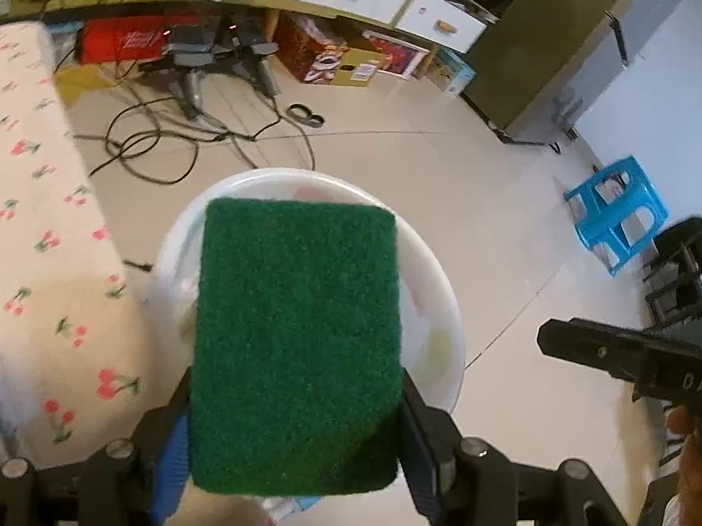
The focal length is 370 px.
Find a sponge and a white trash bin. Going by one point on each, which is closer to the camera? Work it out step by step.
Sponge: pixel (297, 344), depth ≈ 9.6 cm
White trash bin: pixel (439, 289), depth ≈ 23.5 cm
Depths: 9.6 < 23.5
Answer: sponge
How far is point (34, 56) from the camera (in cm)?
20.0
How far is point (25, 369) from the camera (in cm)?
11.8
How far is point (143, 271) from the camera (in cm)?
49.2
